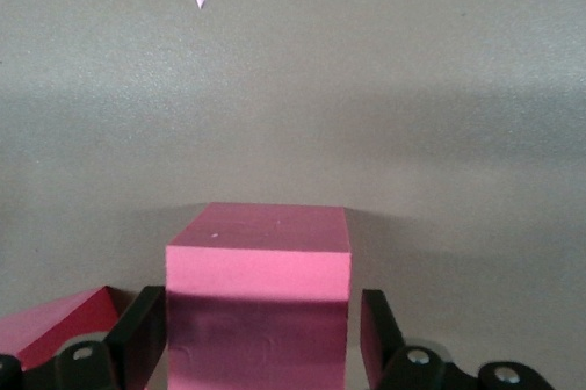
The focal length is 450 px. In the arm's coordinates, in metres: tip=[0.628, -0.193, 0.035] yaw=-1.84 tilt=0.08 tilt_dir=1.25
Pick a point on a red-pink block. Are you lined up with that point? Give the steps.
Red-pink block: pixel (259, 315)
Where the gripper would land: (263, 321)
Offset right in the picture ≈ 0.002 m
Offset up in the picture ≈ 0.011 m
Picture right, in the arm's axes = (cos(yaw), sin(yaw)) = (cos(-1.84), sin(-1.84)) = (-0.266, -0.964)
Picture up, in the arm's axes = (-sin(yaw), cos(yaw)) = (0.964, -0.266)
Move = offset right × picture right + offset up × picture up = 0.002 × (-0.266, -0.964) + 0.011 × (0.964, -0.266) = (0.010, -0.005) m
Target = tip + move = (0.628, -0.193) + (0.010, -0.005) = (0.638, -0.198) m
Distance to move = √(0.010² + (-0.005)²) = 0.011 m
Lined up (within 0.02 m)? 0.011 < 0.02, so yes
